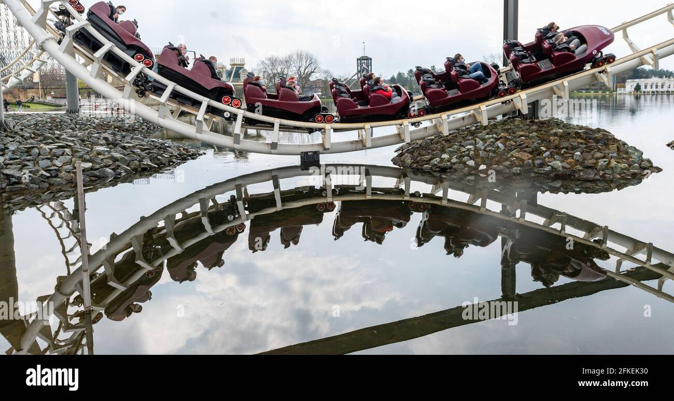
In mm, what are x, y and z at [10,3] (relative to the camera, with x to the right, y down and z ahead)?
(-5539, -3344, 8836)

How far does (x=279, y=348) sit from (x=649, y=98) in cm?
5617

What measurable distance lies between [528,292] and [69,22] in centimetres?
888

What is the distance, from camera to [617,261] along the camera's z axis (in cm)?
520

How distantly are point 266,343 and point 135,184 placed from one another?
7.28 meters

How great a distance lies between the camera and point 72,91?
73.5ft

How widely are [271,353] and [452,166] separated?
810cm

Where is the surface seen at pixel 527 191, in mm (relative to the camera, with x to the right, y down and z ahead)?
(3117, -145, 8539)

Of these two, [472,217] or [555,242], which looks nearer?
[555,242]

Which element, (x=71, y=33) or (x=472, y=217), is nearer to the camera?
(x=472, y=217)

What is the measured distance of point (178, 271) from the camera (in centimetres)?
519

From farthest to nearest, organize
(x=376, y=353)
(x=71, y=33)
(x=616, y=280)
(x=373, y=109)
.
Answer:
(x=373, y=109) > (x=71, y=33) > (x=616, y=280) > (x=376, y=353)

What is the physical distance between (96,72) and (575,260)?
8.13m

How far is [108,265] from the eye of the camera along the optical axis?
5.35m

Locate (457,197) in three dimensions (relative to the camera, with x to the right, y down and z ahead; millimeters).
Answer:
(1927, -41, 8320)

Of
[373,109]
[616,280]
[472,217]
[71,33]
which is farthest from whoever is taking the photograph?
[373,109]

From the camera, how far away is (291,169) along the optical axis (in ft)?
39.4

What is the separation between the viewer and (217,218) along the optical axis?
24.1 ft

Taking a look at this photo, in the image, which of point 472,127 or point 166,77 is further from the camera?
point 472,127

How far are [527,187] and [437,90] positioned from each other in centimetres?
285

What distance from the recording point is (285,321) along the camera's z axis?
3.97m
